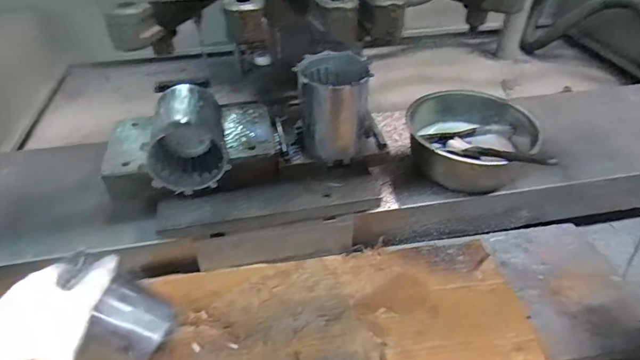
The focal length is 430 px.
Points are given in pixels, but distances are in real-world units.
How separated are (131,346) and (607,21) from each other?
130.8 centimetres

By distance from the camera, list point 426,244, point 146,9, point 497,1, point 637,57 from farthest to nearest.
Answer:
point 637,57, point 426,244, point 497,1, point 146,9

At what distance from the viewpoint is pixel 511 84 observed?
3.601 ft

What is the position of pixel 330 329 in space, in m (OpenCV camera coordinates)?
(0.012, 0.179, 0.509)

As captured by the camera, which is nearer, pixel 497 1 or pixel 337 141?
pixel 497 1

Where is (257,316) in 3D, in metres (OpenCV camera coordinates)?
(-0.077, 0.167, 0.523)

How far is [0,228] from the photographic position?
0.56m

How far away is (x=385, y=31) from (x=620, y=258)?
0.62 metres

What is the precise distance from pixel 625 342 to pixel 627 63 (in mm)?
898

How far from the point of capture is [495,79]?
1.11 metres

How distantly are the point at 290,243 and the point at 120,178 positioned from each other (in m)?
0.23

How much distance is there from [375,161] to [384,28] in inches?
11.57

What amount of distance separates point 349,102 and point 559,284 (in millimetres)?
361

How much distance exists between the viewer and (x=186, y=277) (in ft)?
1.90

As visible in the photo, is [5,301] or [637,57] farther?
[637,57]

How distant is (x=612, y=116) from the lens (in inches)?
35.11

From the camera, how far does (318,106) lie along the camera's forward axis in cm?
54.3

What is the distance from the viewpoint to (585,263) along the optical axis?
581mm

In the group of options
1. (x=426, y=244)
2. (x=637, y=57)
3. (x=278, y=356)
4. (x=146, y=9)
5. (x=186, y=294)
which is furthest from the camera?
(x=637, y=57)

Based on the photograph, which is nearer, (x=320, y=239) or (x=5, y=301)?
(x=5, y=301)

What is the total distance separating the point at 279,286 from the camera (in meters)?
0.55

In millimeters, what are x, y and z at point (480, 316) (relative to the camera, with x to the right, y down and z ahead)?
(196, 167, 521)

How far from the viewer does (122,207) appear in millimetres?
605
